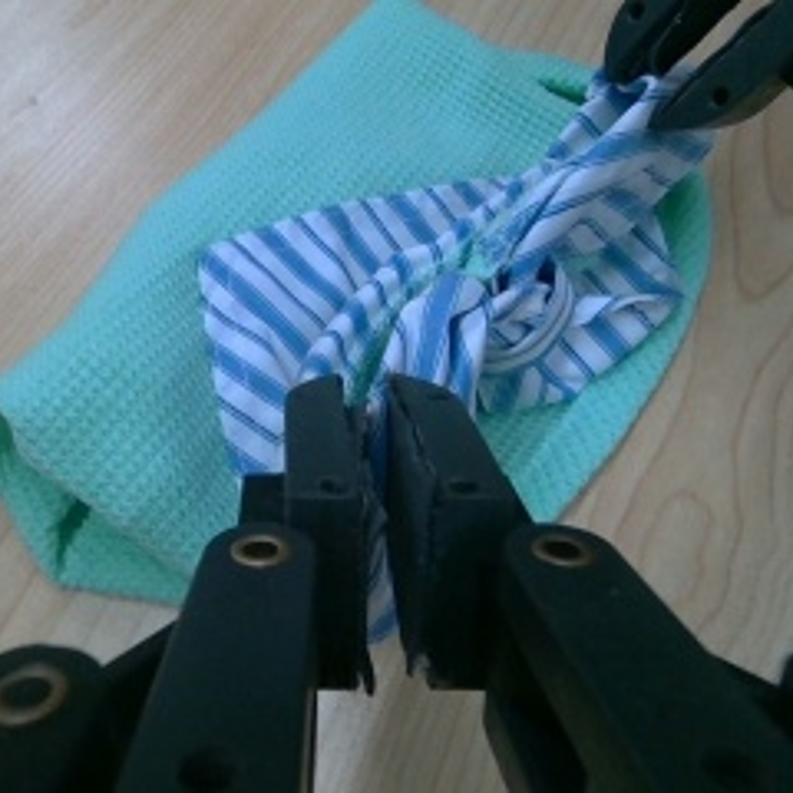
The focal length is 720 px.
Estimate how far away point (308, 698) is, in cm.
5.5
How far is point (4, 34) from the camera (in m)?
0.245
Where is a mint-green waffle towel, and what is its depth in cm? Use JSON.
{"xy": [421, 107], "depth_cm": 18.8}
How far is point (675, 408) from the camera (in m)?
0.158
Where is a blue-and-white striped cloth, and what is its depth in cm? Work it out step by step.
Pixel: (510, 305)
Opposite edges: (218, 395), (652, 209)
Apparent size = √((652 - 218)² + (395 - 209)²) = 472 px
Actual size ≈ 10.2 cm
Depth = focal length · actual size / apparent size = 720 · 10.2 / 472 = 15.6 cm
